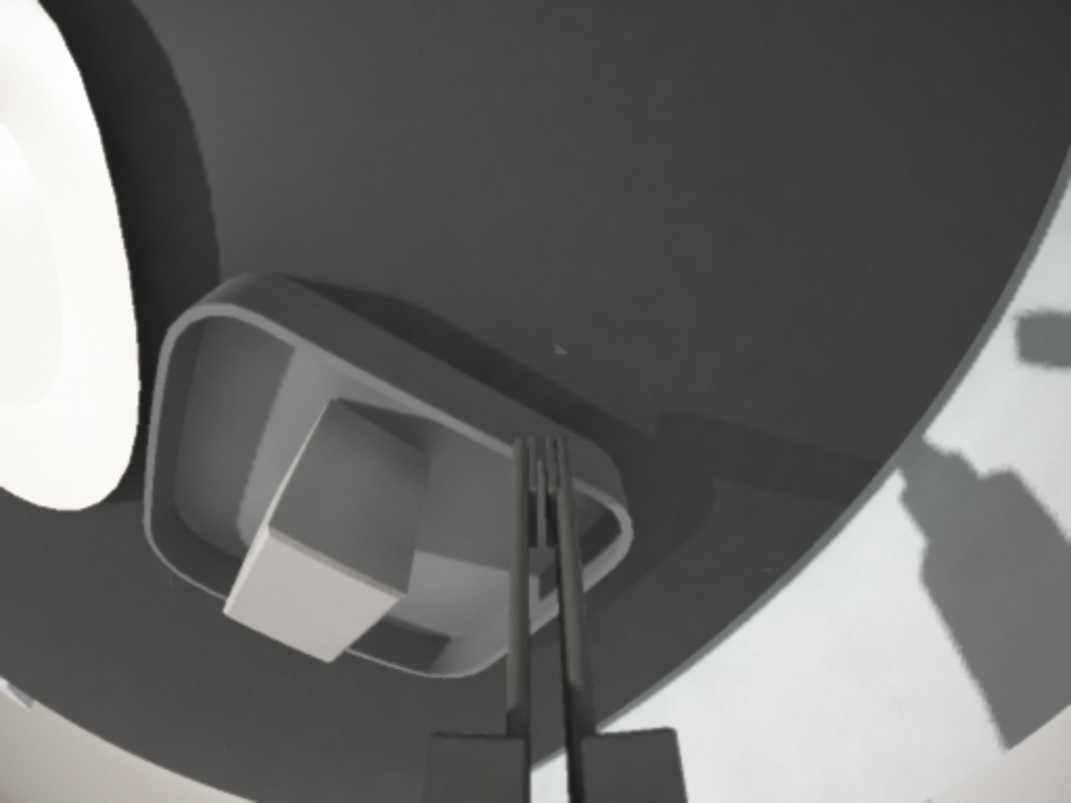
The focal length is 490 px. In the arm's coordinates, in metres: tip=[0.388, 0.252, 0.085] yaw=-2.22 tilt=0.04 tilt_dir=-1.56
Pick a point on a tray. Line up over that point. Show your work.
Tray: at (264, 415)
Where the gripper would land: (535, 407)
Offset right in the image ≈ -0.094 m
Offset up in the image ≈ 0.001 m
Image right, in the arm's axes = (cos(yaw), sin(yaw)) = (cos(-2.22), sin(-2.22)) = (-0.605, -0.797)
Image up, in the arm's axes = (-sin(yaw), cos(yaw)) = (0.797, -0.605)
Move = offset right × image right + offset up × image up = -0.094 × (-0.605, -0.797) + 0.001 × (0.797, -0.605) = (0.058, 0.074) m
Goal = tip + move = (0.388, 0.252) + (0.058, 0.074) = (0.446, 0.326) m
Length of the move = √(0.058² + 0.074²) = 0.094 m
Lined up before the move (within 0.02 m)? 0.094 ≥ 0.02, so no
